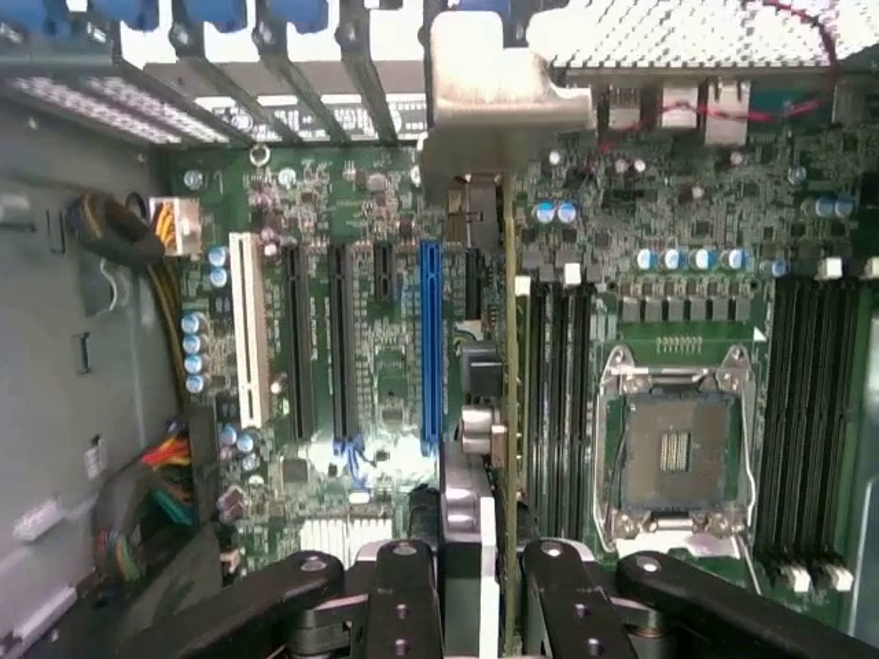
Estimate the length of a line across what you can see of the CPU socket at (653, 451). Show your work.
True span ≈ 7.5 cm
Endpoints: (595, 451), (750, 451)
Span in the image = 750 − 595 = 155 px
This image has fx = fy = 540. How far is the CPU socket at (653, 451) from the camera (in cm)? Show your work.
Distance = focal length × true span ÷ span in the image = 540 × 7.5 ÷ 155 = 26.1 cm
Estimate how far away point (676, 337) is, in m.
0.250
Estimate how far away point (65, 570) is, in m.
0.179
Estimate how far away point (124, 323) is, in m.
0.216
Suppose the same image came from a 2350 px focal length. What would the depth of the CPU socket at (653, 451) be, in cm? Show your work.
Distance = focal length × true span ÷ span in the image = 2350 × 7.5 ÷ 155 = 113.7 cm
